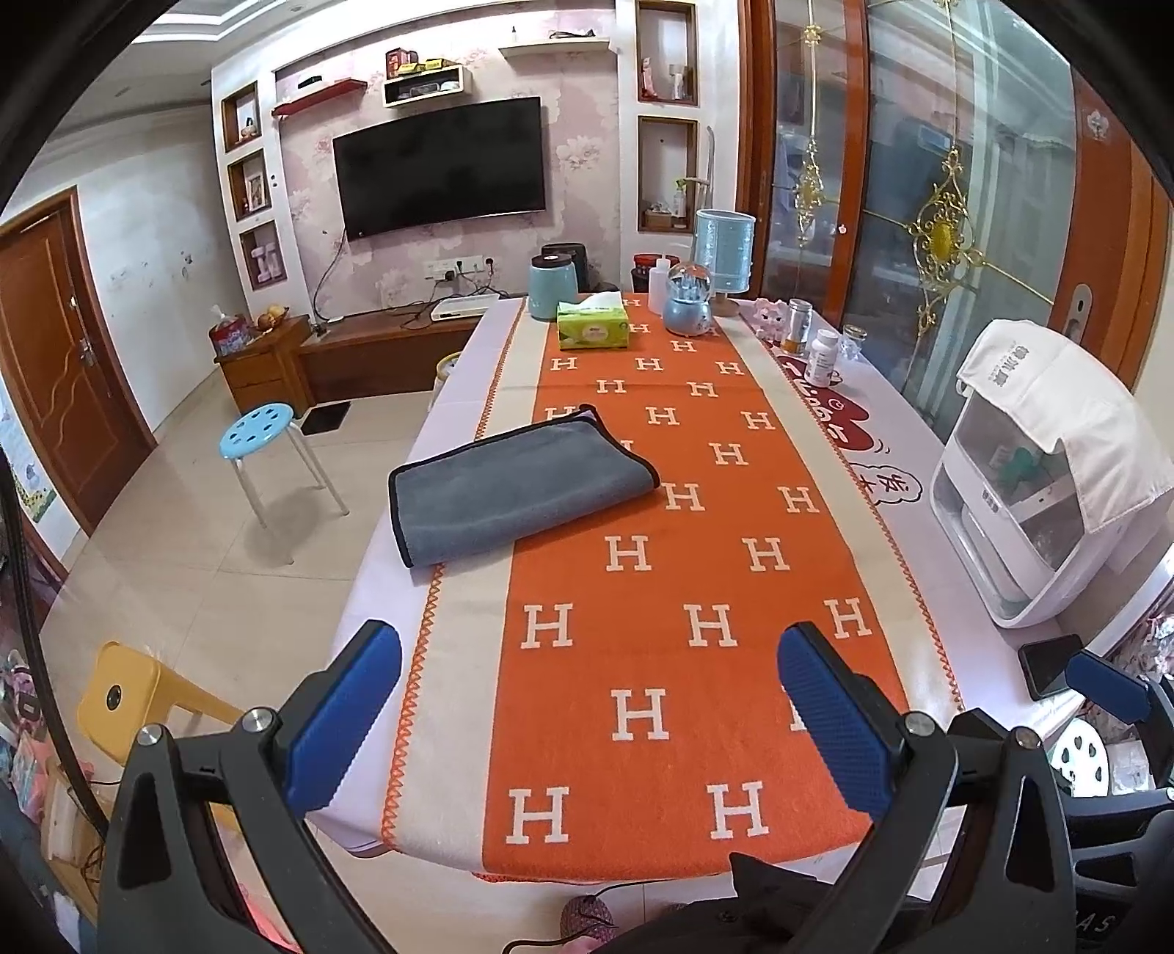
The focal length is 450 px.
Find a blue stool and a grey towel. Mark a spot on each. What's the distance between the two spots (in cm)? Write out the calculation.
Blue stool: pixel (258, 428), depth ≈ 122.9 cm
Grey towel: pixel (503, 488), depth ≈ 52.3 cm
Offset in the image plane ≈ 103.4 cm
Depth offset = 122.9 − 52.3 = 70.6 cm
Straight-line distance = √(offset in the image plane² + depth offset²) = √(103.4² + 70.6²) = 125.2 cm
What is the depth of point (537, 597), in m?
0.426
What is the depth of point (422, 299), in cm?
227.3
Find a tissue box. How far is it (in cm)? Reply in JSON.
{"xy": [596, 323], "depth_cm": 79.8}
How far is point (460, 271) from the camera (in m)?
2.175
